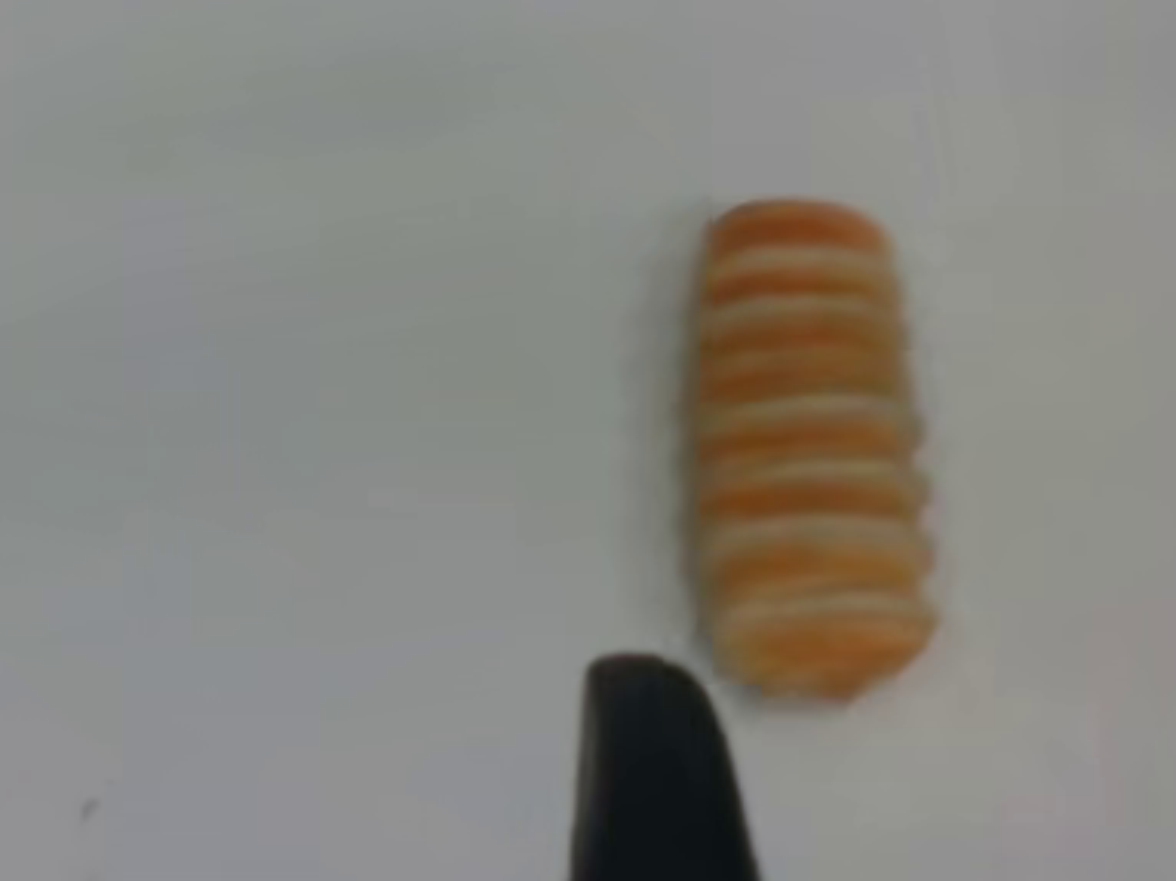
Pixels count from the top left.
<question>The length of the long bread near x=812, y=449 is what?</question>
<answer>I'd guess 147 millimetres.</answer>
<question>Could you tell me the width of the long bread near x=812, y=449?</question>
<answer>Roughly 62 millimetres.</answer>
